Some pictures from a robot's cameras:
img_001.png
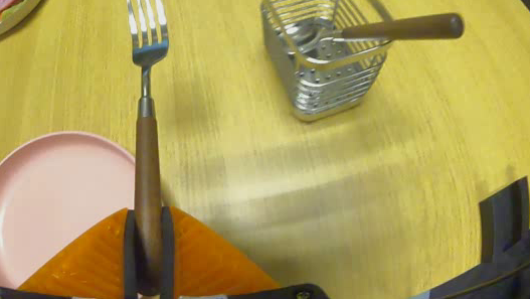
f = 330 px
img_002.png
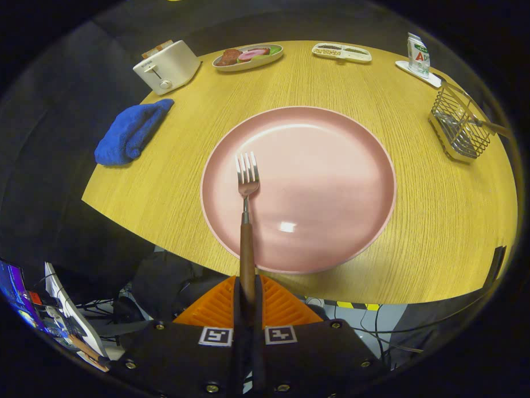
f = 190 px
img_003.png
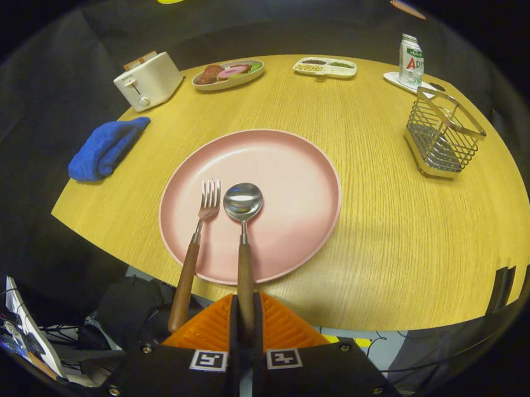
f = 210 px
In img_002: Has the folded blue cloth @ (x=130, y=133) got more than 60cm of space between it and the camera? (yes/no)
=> No
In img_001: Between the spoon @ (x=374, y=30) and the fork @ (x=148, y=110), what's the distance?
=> 13.8cm
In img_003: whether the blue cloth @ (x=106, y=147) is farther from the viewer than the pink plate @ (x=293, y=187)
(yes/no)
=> Yes
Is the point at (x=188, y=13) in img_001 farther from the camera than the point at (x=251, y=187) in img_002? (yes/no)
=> Yes
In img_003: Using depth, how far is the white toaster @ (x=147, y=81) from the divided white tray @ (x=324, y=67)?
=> 43.7cm
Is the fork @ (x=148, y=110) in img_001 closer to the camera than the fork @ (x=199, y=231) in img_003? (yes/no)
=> Yes
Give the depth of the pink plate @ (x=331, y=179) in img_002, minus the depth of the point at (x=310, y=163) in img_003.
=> -4.8cm
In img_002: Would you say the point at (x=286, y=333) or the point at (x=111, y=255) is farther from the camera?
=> The point at (x=111, y=255)
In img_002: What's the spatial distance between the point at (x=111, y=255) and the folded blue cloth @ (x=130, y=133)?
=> 70.6cm
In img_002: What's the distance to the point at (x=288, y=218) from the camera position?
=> 17.8cm
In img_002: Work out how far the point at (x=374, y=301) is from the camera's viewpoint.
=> 12.7cm
